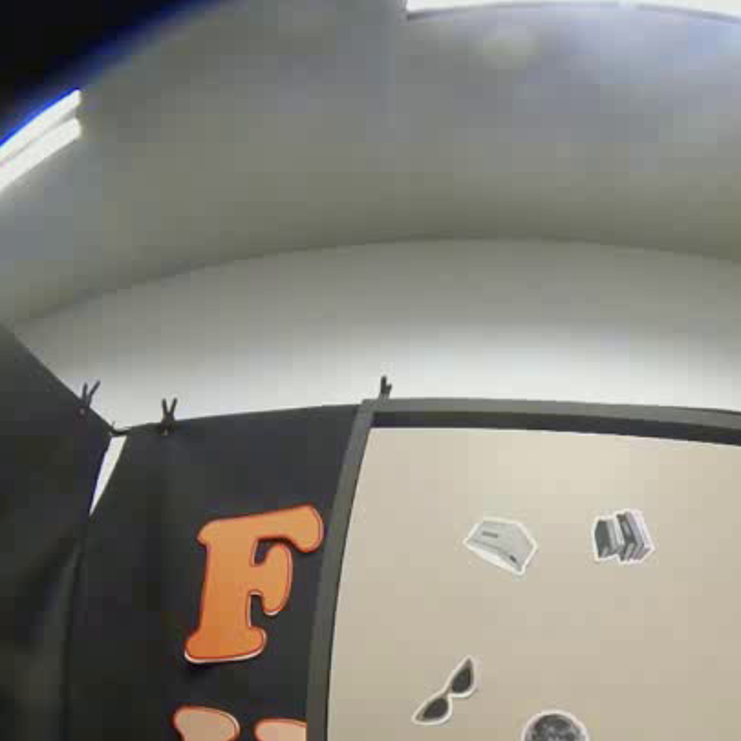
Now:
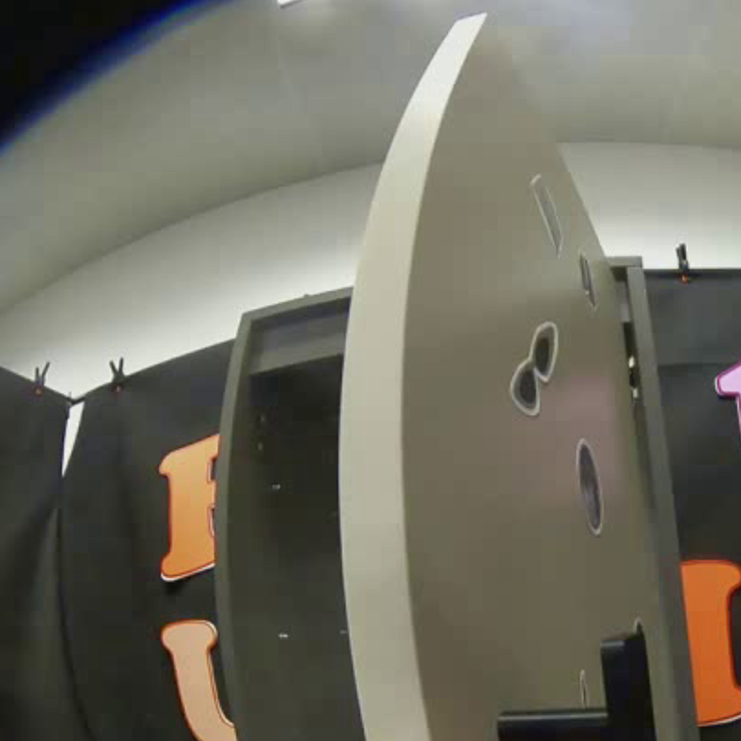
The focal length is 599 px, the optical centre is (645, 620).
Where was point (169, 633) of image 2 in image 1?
[184, 716]
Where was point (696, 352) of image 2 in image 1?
out of view
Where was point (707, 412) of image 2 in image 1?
out of view
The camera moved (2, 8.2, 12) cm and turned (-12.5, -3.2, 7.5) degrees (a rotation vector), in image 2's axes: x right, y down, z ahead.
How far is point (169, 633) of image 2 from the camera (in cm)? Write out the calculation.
Same point in image 1: (184, 716)
Lens distortion: too large to triangulate
Depth by eye ≈ 79.2 cm
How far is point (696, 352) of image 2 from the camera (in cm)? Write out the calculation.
Same point in image 1: out of view, so can't triangulate
Depth by eye ≈ 87.9 cm
